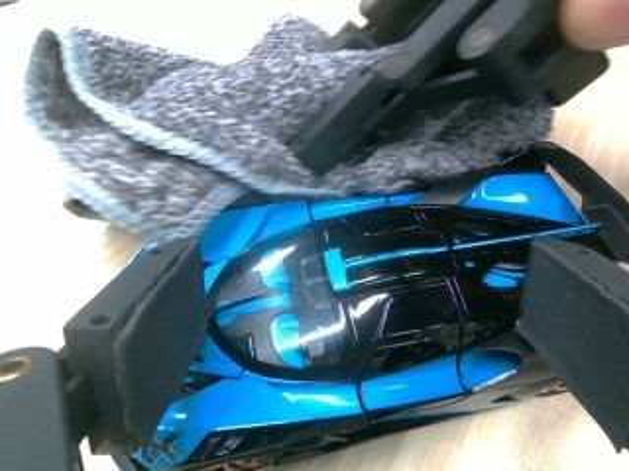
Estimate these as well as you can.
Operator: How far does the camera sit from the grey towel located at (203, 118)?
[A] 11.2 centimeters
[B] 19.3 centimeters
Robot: A
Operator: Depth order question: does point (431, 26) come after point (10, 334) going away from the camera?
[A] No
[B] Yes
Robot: A
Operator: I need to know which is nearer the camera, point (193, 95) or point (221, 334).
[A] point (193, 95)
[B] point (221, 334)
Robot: B
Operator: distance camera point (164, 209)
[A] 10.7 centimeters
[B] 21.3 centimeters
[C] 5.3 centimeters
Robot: A
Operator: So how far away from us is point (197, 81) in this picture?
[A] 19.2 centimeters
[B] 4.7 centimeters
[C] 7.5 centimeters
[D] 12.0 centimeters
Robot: D
